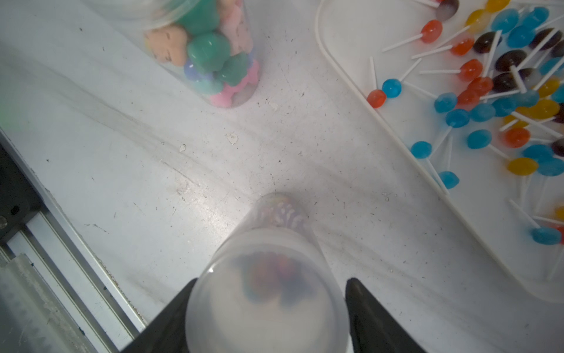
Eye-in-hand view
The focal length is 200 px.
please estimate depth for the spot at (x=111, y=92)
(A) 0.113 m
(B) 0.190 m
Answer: B
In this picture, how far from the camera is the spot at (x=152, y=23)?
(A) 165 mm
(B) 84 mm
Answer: B
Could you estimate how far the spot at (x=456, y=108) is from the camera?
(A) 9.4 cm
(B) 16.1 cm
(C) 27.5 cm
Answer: B
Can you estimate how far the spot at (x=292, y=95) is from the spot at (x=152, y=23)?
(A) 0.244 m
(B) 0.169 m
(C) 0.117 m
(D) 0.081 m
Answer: C
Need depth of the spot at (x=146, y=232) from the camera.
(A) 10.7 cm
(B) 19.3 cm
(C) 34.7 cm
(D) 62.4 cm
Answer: B
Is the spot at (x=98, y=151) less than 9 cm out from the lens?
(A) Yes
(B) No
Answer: B
